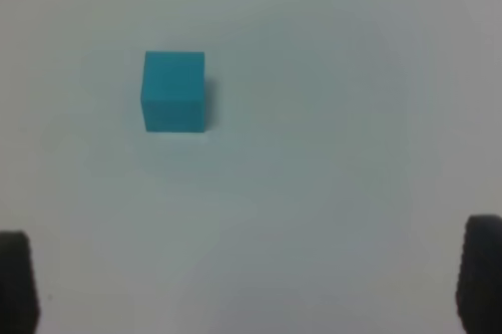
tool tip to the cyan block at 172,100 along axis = 230 millimeters
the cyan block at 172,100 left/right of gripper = left
